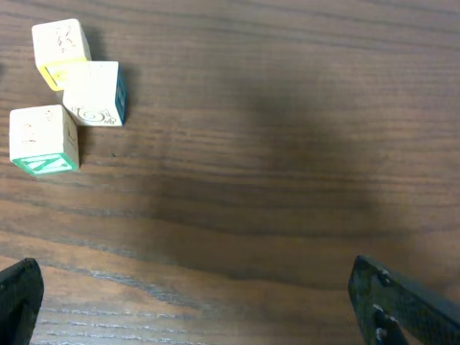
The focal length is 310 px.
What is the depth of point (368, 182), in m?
0.201
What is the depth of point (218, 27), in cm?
23.7
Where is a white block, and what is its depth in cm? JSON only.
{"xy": [95, 91], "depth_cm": 18.1}
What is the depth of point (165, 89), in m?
0.218
